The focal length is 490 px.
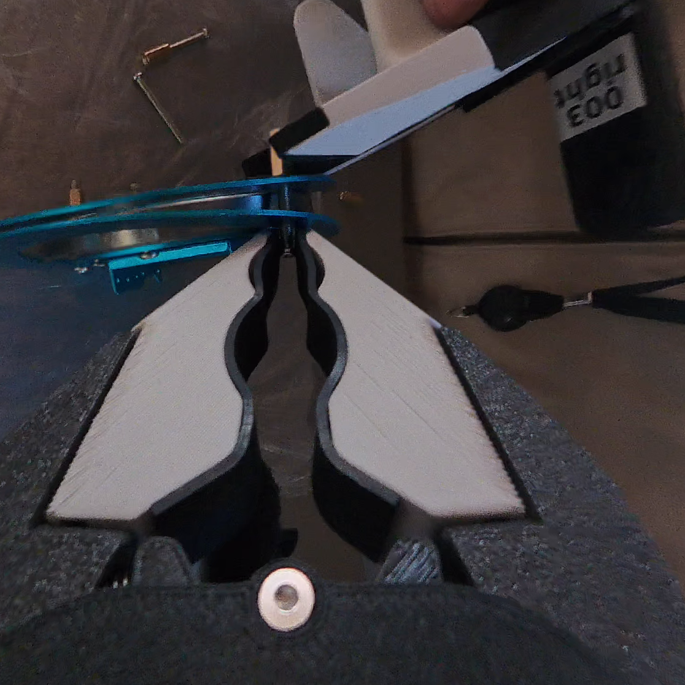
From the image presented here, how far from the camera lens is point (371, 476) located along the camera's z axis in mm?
72

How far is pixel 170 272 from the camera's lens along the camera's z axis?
223mm

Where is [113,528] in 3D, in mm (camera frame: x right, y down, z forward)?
(-29, 23, 63)

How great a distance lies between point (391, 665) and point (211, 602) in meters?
0.02

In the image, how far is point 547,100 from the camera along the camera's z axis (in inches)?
11.80

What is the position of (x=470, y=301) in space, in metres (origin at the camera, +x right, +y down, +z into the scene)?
(0.083, -0.031, 0.340)

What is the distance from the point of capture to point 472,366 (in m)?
0.09

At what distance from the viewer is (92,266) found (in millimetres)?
199

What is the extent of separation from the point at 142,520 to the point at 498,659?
0.139 ft

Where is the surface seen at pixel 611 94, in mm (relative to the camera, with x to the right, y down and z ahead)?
(110, -104, 205)

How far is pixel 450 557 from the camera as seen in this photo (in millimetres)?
65

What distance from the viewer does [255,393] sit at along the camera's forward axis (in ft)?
0.84

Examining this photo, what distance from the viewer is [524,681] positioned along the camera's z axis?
52mm

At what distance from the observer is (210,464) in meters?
0.07
